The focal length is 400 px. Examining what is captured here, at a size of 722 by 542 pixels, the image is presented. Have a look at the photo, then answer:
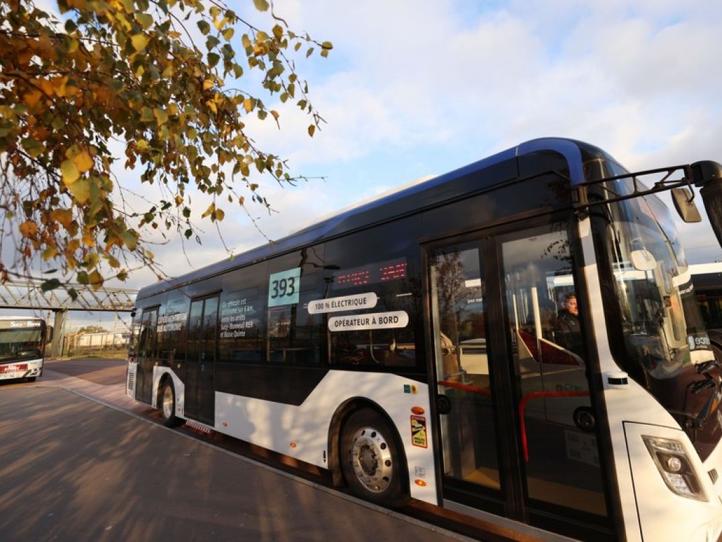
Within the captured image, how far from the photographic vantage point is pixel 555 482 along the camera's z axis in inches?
122

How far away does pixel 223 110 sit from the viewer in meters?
3.73

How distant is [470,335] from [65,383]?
21795 mm

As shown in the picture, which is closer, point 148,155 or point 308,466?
point 148,155

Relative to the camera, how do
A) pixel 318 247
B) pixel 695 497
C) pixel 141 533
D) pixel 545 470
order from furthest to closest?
pixel 318 247 → pixel 141 533 → pixel 545 470 → pixel 695 497

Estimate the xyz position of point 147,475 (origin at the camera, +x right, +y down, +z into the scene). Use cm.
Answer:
(-287, 277, 556)

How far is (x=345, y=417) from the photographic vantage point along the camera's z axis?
4781 millimetres

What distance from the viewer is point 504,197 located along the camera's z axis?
3553 millimetres

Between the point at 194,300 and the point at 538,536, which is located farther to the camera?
the point at 194,300

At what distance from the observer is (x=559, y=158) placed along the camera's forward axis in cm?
325

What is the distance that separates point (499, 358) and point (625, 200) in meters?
1.62

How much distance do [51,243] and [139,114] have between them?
1044 mm

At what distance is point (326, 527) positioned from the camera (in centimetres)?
386

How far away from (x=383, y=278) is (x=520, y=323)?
1.59 m

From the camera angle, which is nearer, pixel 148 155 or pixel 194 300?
pixel 148 155

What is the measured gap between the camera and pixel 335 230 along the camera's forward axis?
523 centimetres

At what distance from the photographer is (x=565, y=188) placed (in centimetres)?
317

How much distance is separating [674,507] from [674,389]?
0.76 m

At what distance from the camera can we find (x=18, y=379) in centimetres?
2142

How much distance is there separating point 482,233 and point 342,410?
8.52 feet

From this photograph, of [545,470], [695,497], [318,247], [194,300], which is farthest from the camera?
[194,300]

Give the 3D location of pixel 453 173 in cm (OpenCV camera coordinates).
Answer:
(96, -101, 415)

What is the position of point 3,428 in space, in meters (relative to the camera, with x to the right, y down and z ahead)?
(-7.99, 3.52, 9.30)
